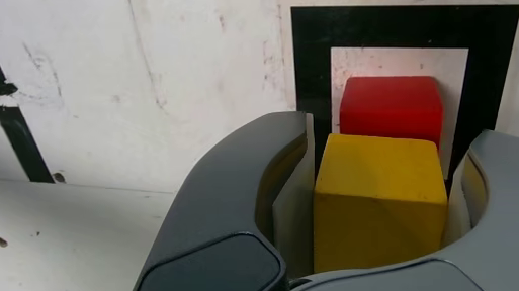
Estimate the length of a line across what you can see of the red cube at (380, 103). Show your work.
Actual size ~ 4.1 cm
Endpoints: (343, 96), (442, 115)
Size in the image = sqrt((442 - 343)**2 + (115 - 96)**2) = 101 px
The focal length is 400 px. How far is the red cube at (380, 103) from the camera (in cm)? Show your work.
Depth = focal length * actual size / size in the image = 400 * 4.1 / 101 = 16.2 cm
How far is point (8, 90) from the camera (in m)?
0.228
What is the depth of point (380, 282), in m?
0.062
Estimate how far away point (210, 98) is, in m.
0.208
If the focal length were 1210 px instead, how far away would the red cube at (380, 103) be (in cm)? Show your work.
Depth = focal length * actual size / size in the image = 1210 * 4.1 / 101 = 49.1 cm
